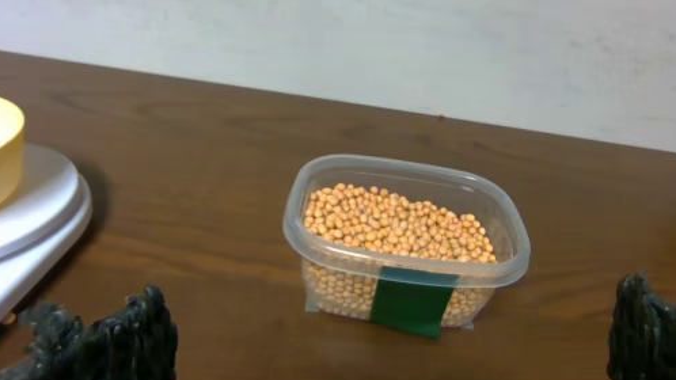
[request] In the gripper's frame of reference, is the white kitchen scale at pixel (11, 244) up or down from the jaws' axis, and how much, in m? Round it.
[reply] Move 0.08 meters down.
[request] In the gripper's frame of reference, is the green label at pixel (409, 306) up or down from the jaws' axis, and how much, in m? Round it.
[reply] It's 0.12 meters down in the gripper's frame.
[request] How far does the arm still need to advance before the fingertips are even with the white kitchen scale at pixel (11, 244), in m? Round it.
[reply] About 0.15 meters, forward only.
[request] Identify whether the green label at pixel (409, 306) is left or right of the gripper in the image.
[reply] That's right.
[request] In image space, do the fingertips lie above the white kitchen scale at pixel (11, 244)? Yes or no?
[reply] No.
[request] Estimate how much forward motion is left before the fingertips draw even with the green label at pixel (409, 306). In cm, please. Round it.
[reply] Around 15 centimeters to go.
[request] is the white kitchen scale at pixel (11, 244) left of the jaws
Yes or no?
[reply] Yes
